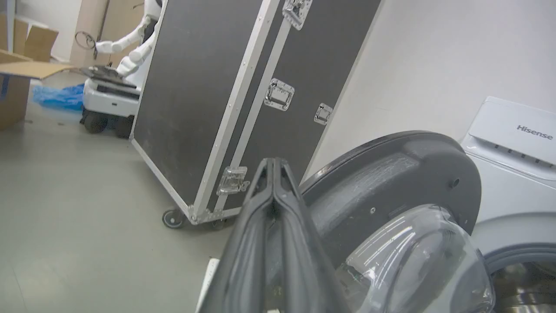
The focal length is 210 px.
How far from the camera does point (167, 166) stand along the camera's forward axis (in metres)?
0.98

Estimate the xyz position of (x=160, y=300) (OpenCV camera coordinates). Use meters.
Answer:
(-0.381, 0.491, 0.676)

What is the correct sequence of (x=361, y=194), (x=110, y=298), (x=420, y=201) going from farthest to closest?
(x=110, y=298), (x=420, y=201), (x=361, y=194)

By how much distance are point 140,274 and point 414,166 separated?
0.93m

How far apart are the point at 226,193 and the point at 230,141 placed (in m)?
0.23

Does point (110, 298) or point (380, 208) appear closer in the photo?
point (380, 208)

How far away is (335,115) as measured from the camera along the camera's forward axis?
4.234 feet

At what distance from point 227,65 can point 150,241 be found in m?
0.78

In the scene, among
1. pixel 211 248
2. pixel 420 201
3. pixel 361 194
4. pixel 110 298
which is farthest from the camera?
pixel 211 248

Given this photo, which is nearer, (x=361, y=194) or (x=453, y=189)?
(x=361, y=194)

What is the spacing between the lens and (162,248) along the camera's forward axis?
885mm

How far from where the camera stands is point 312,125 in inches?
44.67

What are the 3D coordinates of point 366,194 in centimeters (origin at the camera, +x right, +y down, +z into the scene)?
(8.5, 4.1, 20.1)

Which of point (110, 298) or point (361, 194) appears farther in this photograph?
point (110, 298)

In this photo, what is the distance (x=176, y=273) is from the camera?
0.79 m

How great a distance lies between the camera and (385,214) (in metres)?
0.22

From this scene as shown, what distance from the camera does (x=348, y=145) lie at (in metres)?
1.21

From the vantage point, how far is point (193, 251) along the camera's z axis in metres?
0.92

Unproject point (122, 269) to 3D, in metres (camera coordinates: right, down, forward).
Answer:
(-0.540, 0.416, 0.718)

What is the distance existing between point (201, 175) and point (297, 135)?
505mm

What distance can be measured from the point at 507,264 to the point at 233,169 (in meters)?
0.80

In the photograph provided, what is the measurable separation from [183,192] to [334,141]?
2.836 feet

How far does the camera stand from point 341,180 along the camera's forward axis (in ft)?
0.69
